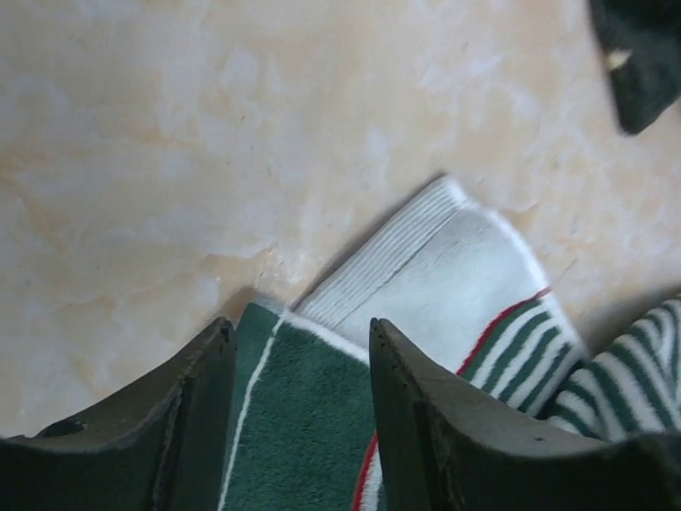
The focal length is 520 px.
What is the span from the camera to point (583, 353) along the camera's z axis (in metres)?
0.302

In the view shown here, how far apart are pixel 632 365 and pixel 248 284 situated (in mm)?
204

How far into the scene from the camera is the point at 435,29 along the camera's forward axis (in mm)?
229

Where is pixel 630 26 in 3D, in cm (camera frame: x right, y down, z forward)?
(14.8, -11.7, 27.6)

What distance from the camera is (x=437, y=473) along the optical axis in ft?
0.229

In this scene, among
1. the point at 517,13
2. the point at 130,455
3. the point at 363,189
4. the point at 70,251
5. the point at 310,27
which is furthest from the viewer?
the point at 517,13

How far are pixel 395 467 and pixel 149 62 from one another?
15.0 centimetres

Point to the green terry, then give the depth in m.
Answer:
(312, 432), 0.212 m

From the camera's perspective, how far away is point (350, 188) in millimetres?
217

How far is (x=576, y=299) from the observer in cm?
30.0

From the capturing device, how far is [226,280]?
0.194m

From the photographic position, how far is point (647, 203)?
1.052 feet

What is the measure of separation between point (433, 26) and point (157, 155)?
0.134m

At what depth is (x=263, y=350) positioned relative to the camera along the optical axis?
0.198m

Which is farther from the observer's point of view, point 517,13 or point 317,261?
point 517,13

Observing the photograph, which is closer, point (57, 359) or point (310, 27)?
point (57, 359)

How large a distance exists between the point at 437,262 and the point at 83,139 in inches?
6.21

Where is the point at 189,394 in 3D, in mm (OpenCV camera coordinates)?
(-27, 25, 91)
